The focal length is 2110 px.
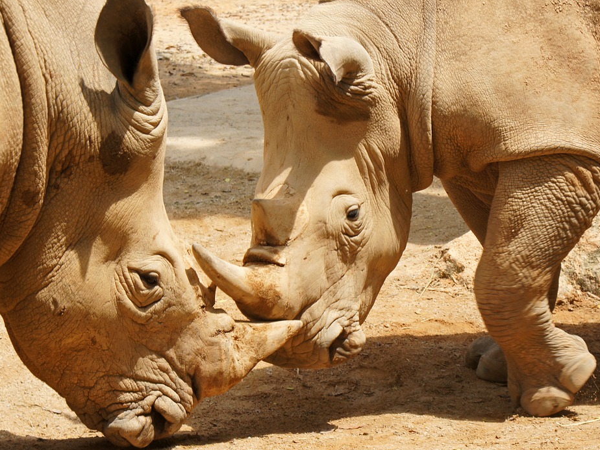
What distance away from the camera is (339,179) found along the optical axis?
9990mm

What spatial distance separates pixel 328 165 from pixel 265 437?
4.33 ft

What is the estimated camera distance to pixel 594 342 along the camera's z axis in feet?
42.1

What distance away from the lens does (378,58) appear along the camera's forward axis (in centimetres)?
1031

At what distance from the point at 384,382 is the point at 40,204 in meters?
4.21

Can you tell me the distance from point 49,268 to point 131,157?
54 cm

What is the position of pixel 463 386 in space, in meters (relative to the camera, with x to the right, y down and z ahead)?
(0.90, 0.89, 11.61)

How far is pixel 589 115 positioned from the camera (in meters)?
9.79

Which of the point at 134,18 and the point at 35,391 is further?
the point at 35,391

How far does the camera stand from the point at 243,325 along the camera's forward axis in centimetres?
933

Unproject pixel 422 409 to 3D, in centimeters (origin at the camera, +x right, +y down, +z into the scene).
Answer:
(62, 94, 1071)

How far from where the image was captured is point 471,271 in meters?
14.9

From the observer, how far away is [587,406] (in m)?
10.6

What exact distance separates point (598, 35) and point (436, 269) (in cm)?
557

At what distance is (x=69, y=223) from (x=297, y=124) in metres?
2.12

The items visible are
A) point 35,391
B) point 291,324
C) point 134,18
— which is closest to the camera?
point 134,18

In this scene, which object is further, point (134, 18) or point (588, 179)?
point (588, 179)

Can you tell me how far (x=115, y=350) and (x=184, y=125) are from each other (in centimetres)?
1506

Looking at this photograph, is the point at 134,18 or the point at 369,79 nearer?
the point at 134,18

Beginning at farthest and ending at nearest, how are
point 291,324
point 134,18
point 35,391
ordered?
point 35,391
point 291,324
point 134,18

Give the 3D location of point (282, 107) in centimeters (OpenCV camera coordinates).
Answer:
(-8, -57, 1014)

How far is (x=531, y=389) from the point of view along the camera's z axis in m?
10.3

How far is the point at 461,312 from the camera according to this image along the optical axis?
14314mm
